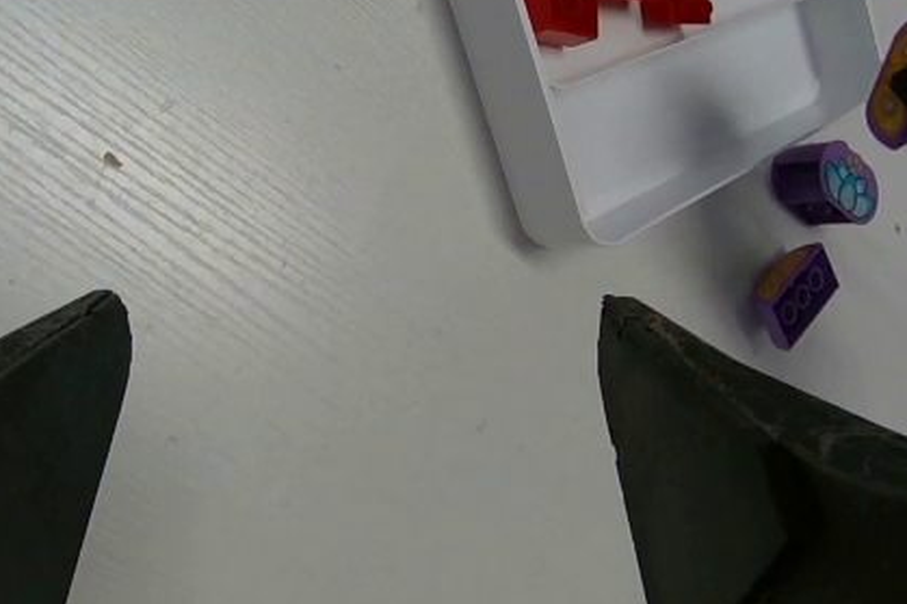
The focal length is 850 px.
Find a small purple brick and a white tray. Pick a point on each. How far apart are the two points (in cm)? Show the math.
Small purple brick: pixel (799, 284), depth ≈ 48.3 cm
White tray: pixel (620, 128), depth ≈ 43.9 cm
Difference in the image plane ≈ 14.3 cm
Depth difference = 48.3 − 43.9 = 4.4 cm
Distance = √(difference in the image plane² + depth difference²) = √(14.3² + 4.4²) = 15.0 cm
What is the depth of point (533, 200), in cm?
38.6
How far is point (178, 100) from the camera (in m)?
0.32
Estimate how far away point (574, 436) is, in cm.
41.7
